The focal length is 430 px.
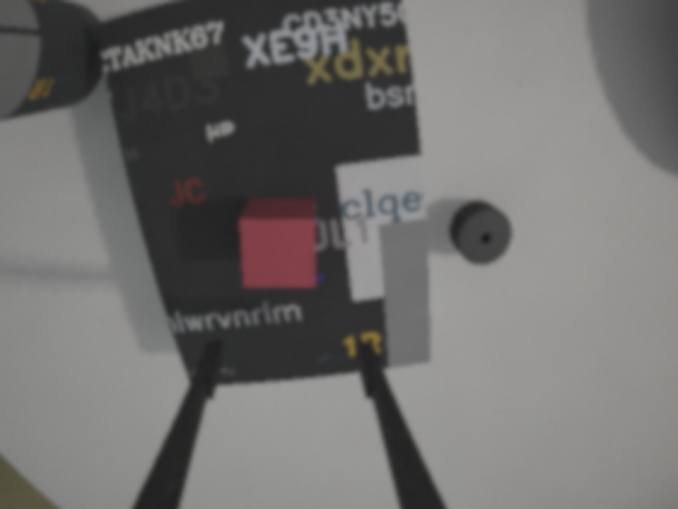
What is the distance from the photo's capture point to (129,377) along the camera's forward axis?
251 mm

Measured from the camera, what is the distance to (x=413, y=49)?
0.187 m

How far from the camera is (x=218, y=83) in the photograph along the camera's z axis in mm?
157

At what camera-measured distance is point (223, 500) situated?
0.304 metres

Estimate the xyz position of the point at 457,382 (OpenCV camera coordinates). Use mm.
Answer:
(77, 82, 265)

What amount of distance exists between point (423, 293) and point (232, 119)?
11.4 cm

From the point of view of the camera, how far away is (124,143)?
6.44 inches

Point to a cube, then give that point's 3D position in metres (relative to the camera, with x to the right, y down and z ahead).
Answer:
(278, 242), at (-0.022, -0.004, 0.156)

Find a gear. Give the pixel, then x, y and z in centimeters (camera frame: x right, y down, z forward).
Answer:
(478,223), at (6.9, -1.5, 20.5)

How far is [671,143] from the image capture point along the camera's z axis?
0.693ft

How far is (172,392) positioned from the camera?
0.841ft

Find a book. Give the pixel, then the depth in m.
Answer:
(278, 133), 0.167 m

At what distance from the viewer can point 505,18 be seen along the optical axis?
0.182m

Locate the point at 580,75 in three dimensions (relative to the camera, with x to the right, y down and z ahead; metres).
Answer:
(0.132, -0.093, 0.194)

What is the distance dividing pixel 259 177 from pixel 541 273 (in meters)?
0.172

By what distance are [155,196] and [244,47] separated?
0.243 ft
